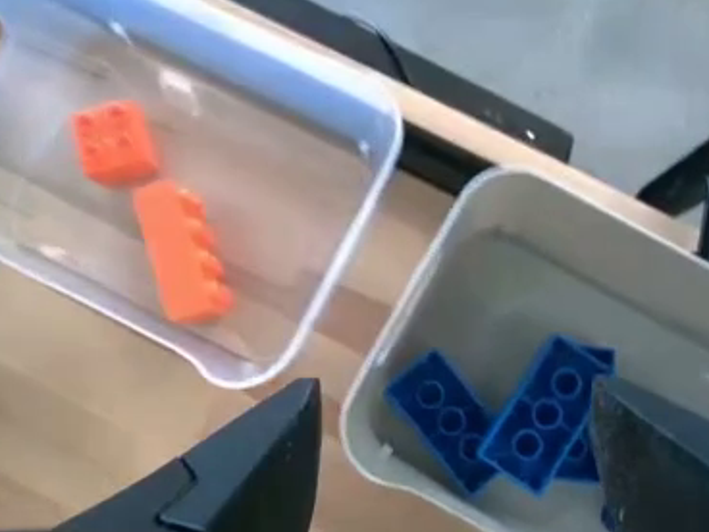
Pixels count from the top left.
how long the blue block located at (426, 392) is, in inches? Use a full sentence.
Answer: The maximum extent of the blue block located at (426, 392) is roughly 2.5 in.
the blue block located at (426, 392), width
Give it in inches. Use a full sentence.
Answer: Measured across, the blue block located at (426, 392) comes to 1.2 in.
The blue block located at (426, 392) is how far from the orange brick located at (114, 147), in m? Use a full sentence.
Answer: Taking depth into account, the orange brick located at (114, 147) and the blue block located at (426, 392) are 0.195 m apart.
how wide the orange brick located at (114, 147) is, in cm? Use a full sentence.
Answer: The width across the orange brick located at (114, 147) works out to 3.6 cm.
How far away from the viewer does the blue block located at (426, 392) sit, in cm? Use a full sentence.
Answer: The camera is separated from the blue block located at (426, 392) by 29.9 cm.
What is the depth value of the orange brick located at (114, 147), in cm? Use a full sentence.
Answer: The z-distance from the camera to the orange brick located at (114, 147) is 30.9 cm.
